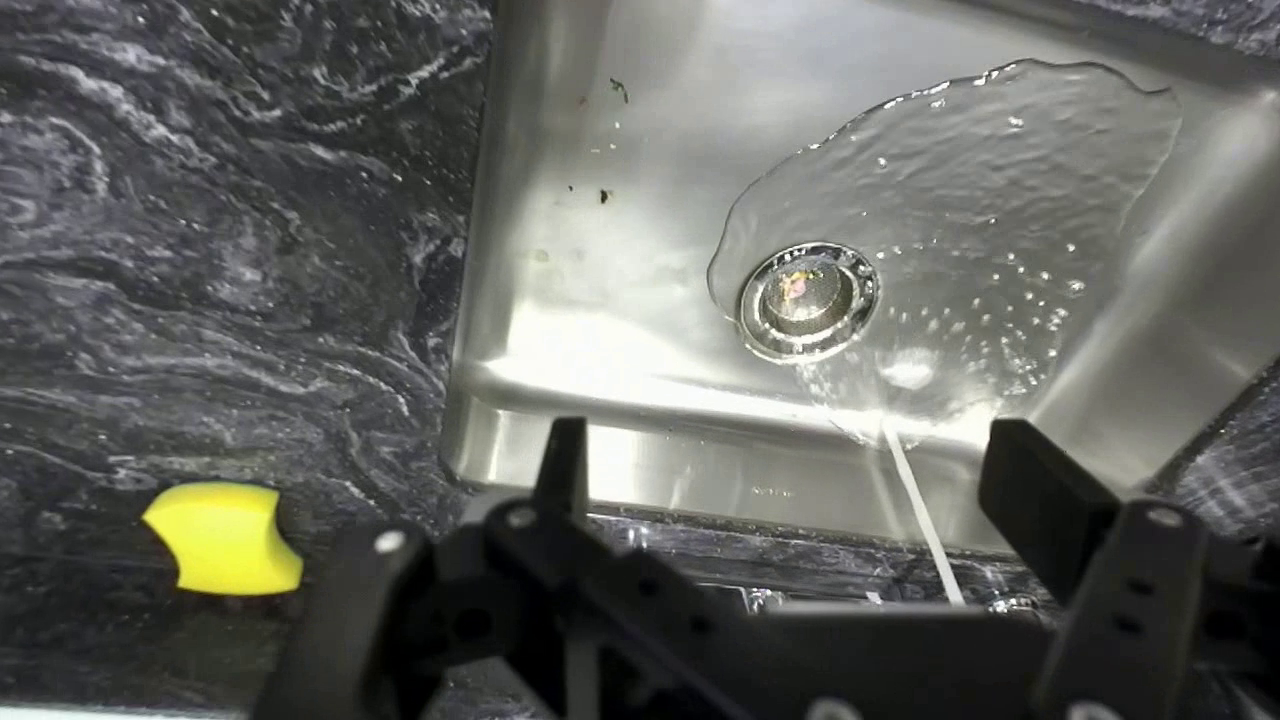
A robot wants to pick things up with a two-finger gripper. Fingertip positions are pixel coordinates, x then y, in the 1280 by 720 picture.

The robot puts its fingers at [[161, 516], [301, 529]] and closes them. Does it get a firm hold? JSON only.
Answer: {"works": true}

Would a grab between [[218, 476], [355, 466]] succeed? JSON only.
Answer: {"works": false, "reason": "finger_hits_object"}

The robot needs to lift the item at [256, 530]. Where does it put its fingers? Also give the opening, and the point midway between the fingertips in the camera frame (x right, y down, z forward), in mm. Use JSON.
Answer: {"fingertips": [[150, 496], [285, 486]], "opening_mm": 89, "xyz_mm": [-283, 86, 486]}

